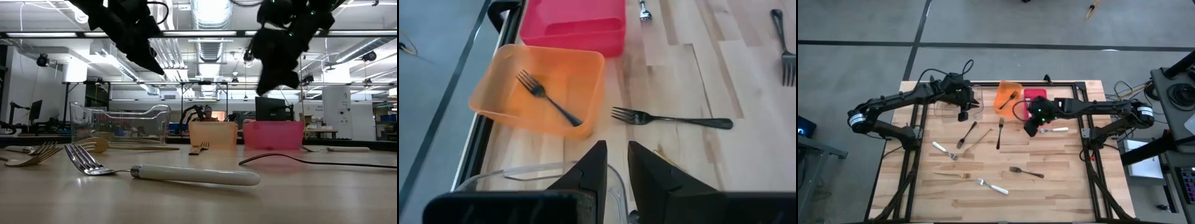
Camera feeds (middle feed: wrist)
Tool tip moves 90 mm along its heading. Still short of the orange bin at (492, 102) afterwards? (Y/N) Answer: Y.
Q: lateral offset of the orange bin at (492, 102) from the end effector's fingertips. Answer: Left: 186 mm.
